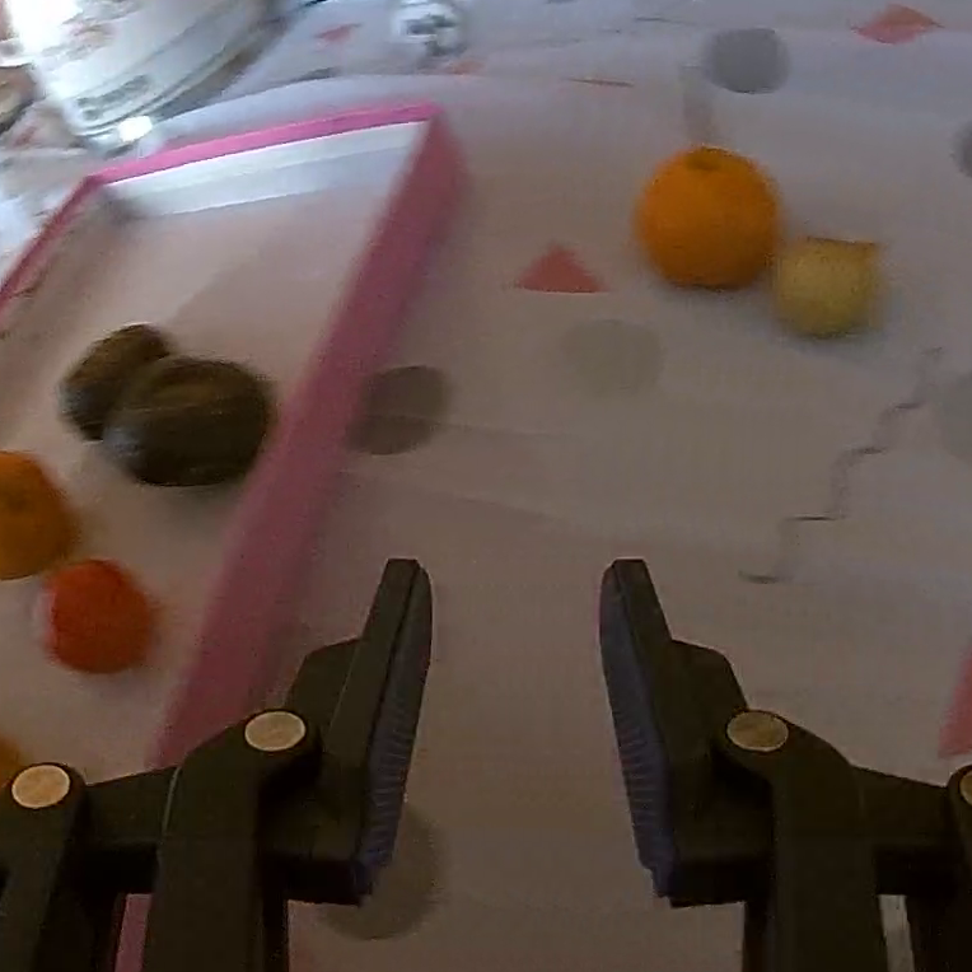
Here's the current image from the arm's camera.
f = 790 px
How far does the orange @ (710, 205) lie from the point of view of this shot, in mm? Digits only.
198
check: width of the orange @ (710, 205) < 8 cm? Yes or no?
Yes
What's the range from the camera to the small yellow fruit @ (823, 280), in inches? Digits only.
7.3
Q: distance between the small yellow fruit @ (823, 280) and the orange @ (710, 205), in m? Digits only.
0.036
